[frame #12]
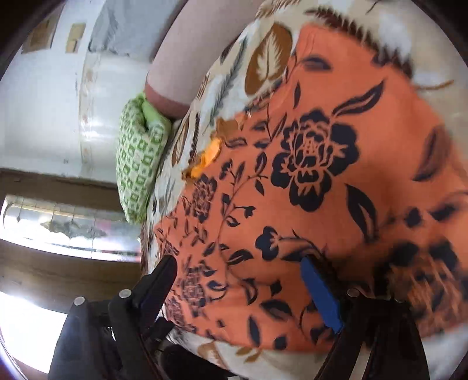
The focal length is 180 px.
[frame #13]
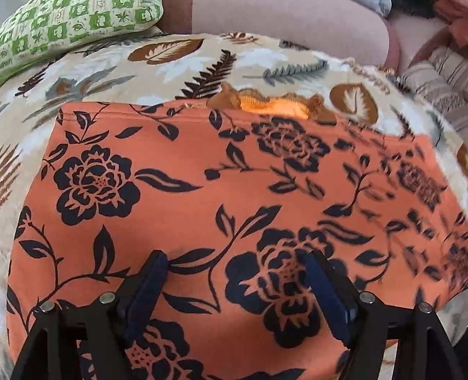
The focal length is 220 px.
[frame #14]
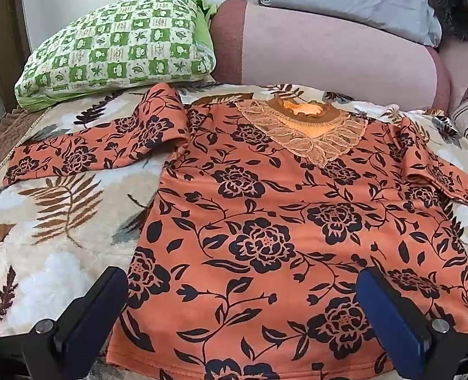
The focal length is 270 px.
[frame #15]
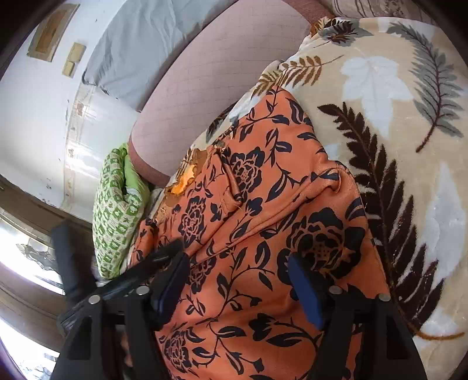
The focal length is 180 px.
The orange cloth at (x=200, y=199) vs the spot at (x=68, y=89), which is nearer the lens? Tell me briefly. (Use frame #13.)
I'd say the orange cloth at (x=200, y=199).
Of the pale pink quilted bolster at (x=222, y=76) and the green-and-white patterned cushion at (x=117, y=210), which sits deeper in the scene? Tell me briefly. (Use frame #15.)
The green-and-white patterned cushion is farther.
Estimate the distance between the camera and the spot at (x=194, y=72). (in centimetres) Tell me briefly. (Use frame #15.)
Estimated at 34.9 centimetres.
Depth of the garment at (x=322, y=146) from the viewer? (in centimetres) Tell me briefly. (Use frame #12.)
Looks like 10.1 centimetres.
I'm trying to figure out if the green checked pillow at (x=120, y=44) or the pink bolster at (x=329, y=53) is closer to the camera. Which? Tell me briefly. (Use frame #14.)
Going with the green checked pillow.
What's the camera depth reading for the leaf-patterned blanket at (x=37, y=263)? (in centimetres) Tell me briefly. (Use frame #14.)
Depth: 25.8 centimetres.
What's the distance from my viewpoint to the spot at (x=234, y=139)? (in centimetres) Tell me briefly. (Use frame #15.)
Depth: 24.7 centimetres.
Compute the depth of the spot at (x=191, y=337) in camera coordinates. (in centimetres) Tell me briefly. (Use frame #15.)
Depth: 15.1 centimetres.
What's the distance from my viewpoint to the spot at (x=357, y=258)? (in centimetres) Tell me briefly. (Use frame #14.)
About 29.2 centimetres from the camera.
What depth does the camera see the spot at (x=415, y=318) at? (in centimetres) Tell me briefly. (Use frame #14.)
Roughly 6.6 centimetres from the viewpoint.
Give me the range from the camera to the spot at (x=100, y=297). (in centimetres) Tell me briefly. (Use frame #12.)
Maybe 73.0 centimetres.
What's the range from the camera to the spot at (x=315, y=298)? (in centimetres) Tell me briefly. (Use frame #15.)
6.9 centimetres, roughly.
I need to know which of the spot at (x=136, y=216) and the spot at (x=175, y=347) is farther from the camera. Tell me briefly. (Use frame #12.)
That would be the spot at (x=136, y=216).
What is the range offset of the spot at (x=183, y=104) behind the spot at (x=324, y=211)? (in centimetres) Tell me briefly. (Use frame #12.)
43.4 centimetres more distance.
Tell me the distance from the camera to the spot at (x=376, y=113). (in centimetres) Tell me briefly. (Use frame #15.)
The camera is 10.8 centimetres from the spot at (x=376, y=113).
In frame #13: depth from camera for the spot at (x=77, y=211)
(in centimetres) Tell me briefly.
The camera is 12.2 centimetres from the spot at (x=77, y=211).
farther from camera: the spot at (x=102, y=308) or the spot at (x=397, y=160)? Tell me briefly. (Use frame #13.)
The spot at (x=397, y=160), it's more distant.
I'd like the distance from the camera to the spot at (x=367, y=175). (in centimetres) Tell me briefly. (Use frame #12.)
I'd estimate 7.6 centimetres.
